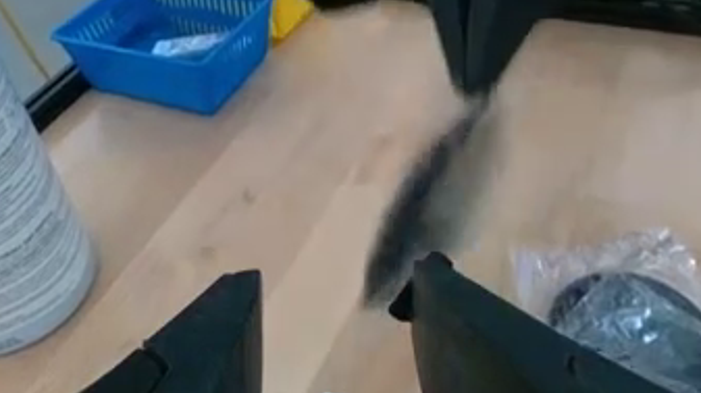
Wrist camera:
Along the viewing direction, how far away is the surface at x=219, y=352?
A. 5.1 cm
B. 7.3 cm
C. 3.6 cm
B
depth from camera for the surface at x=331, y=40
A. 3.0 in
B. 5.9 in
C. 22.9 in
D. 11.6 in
C
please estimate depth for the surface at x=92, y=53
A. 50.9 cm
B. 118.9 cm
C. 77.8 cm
A
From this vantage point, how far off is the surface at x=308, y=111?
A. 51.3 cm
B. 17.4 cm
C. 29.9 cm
A
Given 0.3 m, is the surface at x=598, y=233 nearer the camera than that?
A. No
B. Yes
A
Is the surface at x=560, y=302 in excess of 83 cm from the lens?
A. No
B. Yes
A
